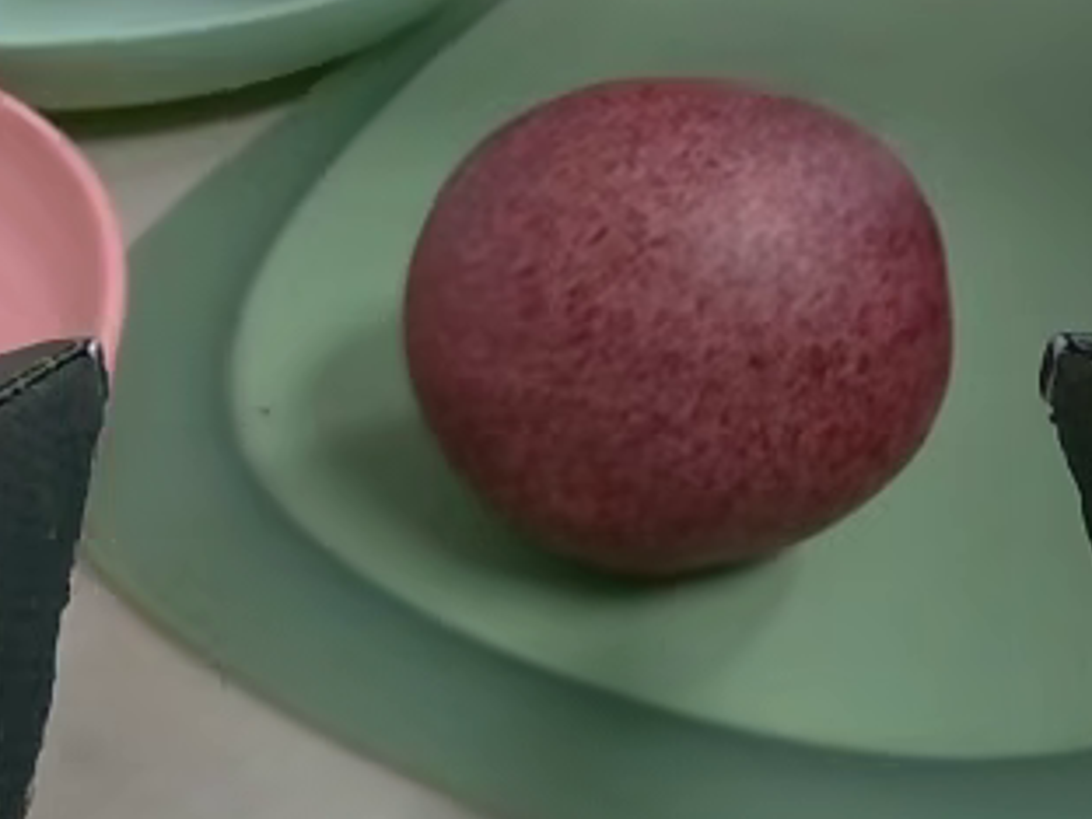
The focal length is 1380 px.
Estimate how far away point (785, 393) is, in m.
0.144
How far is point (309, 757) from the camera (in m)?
0.151
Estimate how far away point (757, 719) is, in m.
0.150
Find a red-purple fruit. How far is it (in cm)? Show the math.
Pixel: (680, 285)
Endpoints: (404, 329), (950, 329)
Apparent size = 950 - 404 = 546 px
Real size ≈ 6.1 cm
Depth = focal length × real size / apparent size = 1380 × 6.1 / 546 = 15.4 cm
